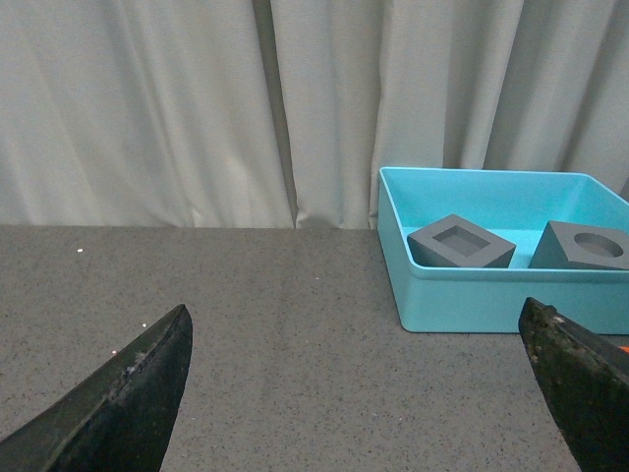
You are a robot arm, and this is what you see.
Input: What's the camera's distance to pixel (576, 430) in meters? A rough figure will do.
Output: It's 0.08 metres away.
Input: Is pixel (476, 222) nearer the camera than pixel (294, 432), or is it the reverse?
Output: It's pixel (294, 432).
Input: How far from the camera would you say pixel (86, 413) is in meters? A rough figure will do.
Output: The camera is 0.06 metres from pixel (86, 413).
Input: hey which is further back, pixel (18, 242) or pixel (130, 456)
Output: It would be pixel (18, 242).
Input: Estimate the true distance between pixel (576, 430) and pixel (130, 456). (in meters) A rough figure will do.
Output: My estimate is 0.09 metres.
